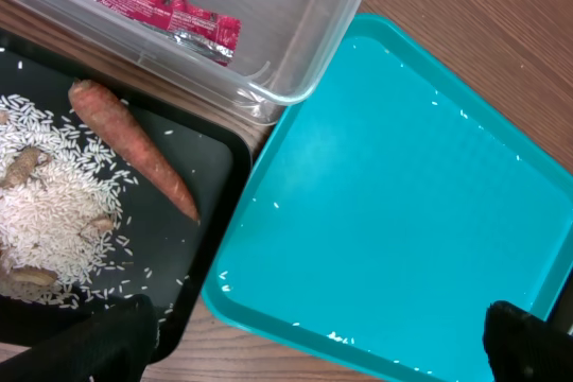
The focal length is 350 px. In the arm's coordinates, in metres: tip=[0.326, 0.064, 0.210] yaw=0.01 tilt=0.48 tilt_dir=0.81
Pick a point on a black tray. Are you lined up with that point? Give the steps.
Black tray: pixel (175, 245)
Spot straight below the gripper: (237, 204)
Error right in the image ~ -0.049 m
Error up in the image ~ -0.034 m
Image right, in the arm's axes = (cos(yaw), sin(yaw)) = (cos(0.01), sin(0.01)) = (1.000, 0.010)
Image up, in the arm's axes = (-sin(yaw), cos(yaw)) = (-0.010, 1.000)
Move = error right * image right + error up * image up = -0.049 * (1.000, 0.010) + (-0.034) * (-0.010, 1.000) = (-0.049, -0.034) m
New position = tip + move = (0.326, 0.064) + (-0.049, -0.034) = (0.277, 0.030) m
Distance to move = sqrt((-0.049)**2 + (-0.034)**2) = 0.060 m
Lined up (within 0.02 m)? 0.060 >= 0.02, so no
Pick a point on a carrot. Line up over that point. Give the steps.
Carrot: pixel (102, 111)
Spot straight below the gripper: (237, 204)
Error right in the image ~ -0.091 m
Error up in the image ~ 0.070 m
Image right, in the arm's axes = (cos(yaw), sin(yaw)) = (cos(0.01), sin(0.01)) = (1.000, 0.010)
Image up, in the arm's axes = (-sin(yaw), cos(yaw)) = (-0.010, 1.000)
Move = error right * image right + error up * image up = -0.091 * (1.000, 0.010) + 0.070 * (-0.010, 1.000) = (-0.092, 0.069) m
New position = tip + move = (0.326, 0.064) + (-0.092, 0.069) = (0.234, 0.133) m
Distance to move = sqrt((-0.092)**2 + 0.069**2) = 0.115 m
Lined up already (within 0.02 m)? 0.115 >= 0.02, so no
